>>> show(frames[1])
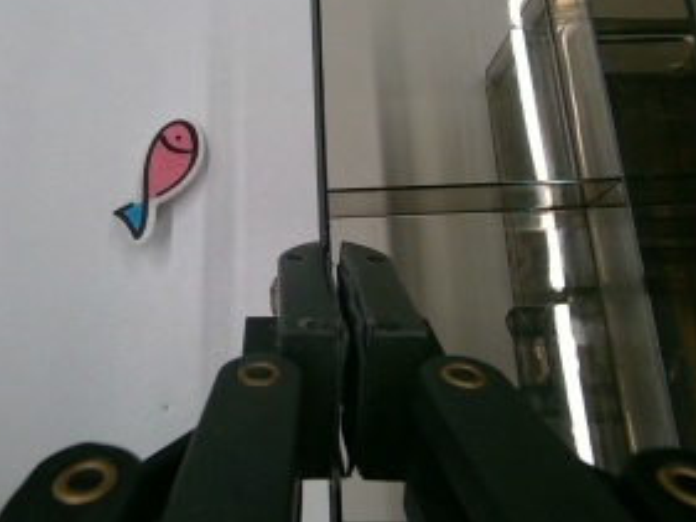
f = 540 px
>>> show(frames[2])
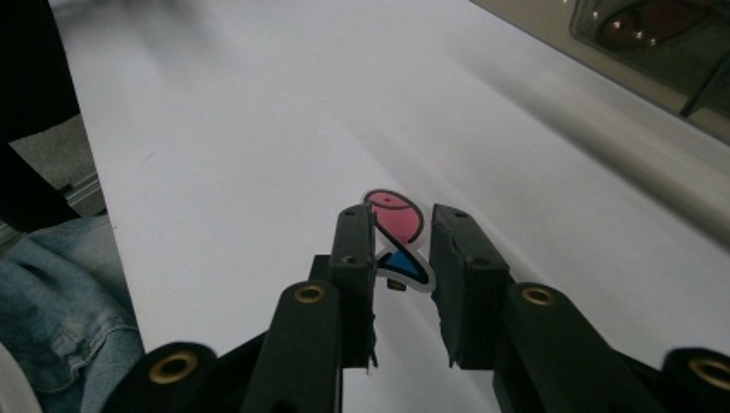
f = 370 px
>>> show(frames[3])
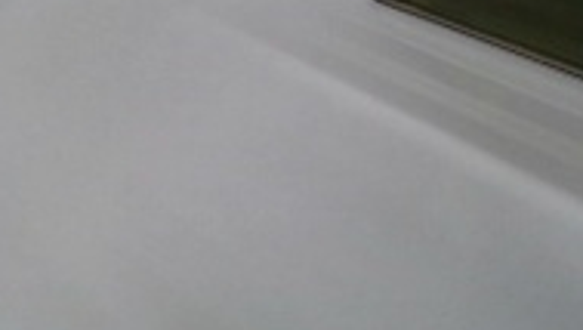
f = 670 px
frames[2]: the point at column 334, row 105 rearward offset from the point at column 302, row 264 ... 1.6 in
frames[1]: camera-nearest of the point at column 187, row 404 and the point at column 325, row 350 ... The point at column 325, row 350
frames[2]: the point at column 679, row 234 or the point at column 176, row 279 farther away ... The point at column 176, row 279
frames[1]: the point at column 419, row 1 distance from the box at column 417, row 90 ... 1.7 in
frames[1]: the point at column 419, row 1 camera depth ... 9.3 in
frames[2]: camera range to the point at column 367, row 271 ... 3.0 in
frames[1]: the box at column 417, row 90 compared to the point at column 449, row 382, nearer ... The point at column 449, row 382
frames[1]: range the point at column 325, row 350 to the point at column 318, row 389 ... 0.2 in
